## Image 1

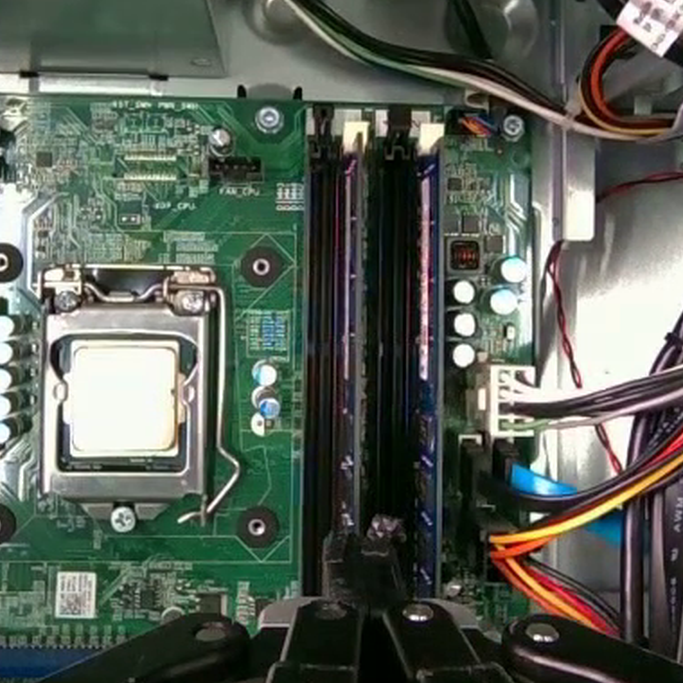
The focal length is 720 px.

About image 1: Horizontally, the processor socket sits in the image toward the left.
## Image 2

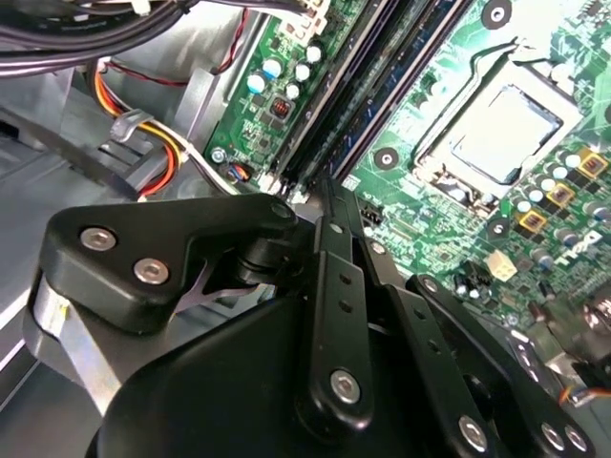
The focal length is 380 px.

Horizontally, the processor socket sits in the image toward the right.
